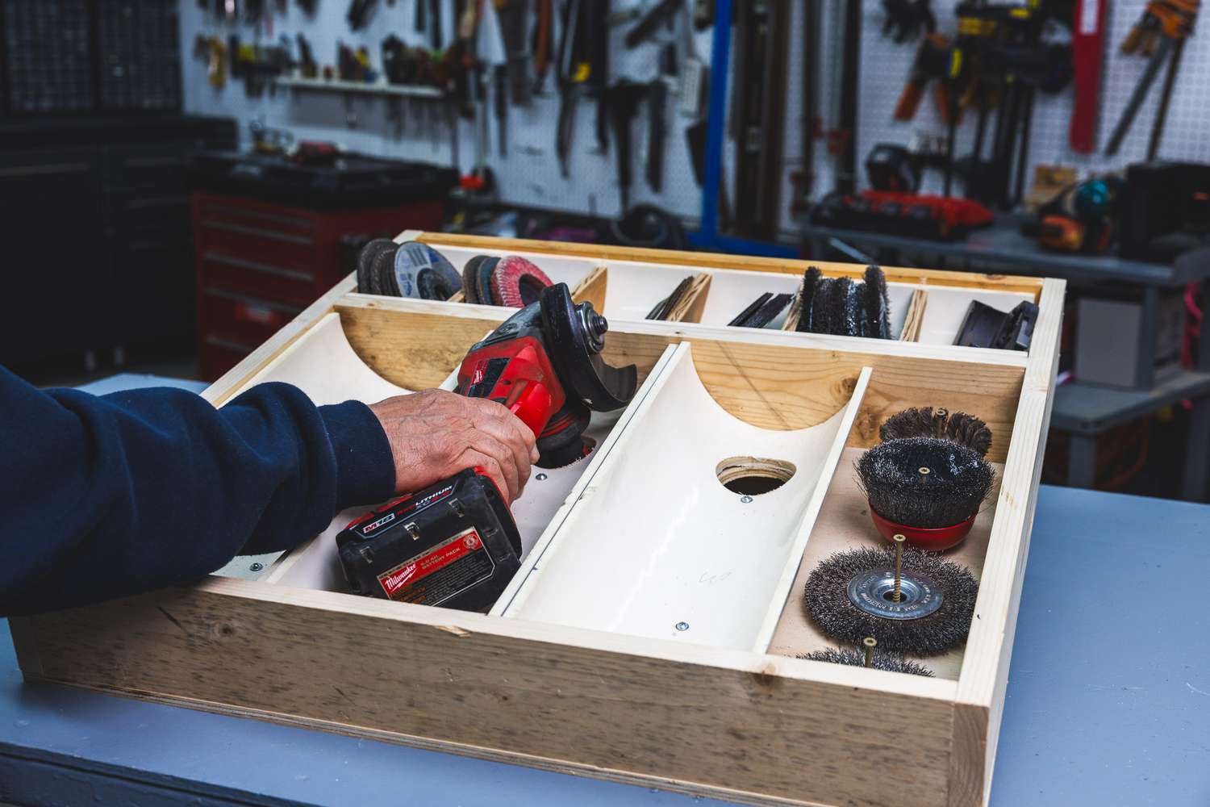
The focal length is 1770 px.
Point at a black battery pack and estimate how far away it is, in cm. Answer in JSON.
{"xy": [436, 547], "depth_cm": 122.0}
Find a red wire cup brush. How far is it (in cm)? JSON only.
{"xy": [924, 489], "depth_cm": 127.1}
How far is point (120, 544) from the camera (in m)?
1.100
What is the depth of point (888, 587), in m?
1.234
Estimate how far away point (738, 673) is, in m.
1.062
